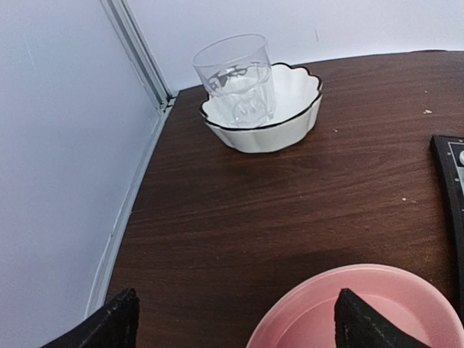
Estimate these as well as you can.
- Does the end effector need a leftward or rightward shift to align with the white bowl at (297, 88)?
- Right
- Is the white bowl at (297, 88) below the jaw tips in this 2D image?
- No
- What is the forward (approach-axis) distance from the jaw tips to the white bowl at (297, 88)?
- About 0.262 metres
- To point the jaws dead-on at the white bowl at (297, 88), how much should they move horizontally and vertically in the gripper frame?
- 0.075 metres right; 0.057 metres up
